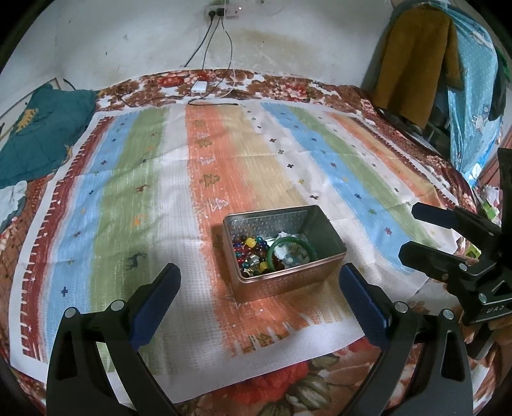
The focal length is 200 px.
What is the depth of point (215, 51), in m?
0.782
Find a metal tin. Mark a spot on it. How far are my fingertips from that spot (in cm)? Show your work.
Where the fingertips would meet: at (259, 262), depth ≈ 13.1 cm
Metal tin: at (308, 220), depth ≈ 30.0 cm
Ahead = object depth − fingertip depth = 30.0 − 13.1 = 16.9 cm
Right of the fingertips ≈ 7.6 cm
Down from the fingertips ≈ -2.1 cm
Straight-line distance = √(ahead² + right² + down²) = √(16.9² + 7.6² + (-2.1)²) = 18.6 cm
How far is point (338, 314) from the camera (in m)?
0.220
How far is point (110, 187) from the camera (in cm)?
31.9
